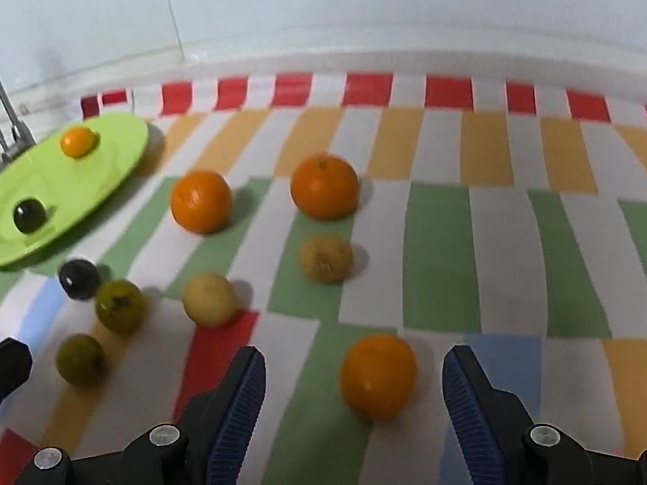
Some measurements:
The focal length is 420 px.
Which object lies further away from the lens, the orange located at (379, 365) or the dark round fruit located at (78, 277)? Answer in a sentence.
The dark round fruit sits farther back.
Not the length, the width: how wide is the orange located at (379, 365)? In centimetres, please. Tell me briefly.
Probably around 2.9 cm.
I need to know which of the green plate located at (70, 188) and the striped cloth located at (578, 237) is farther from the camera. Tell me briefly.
Farther: the green plate
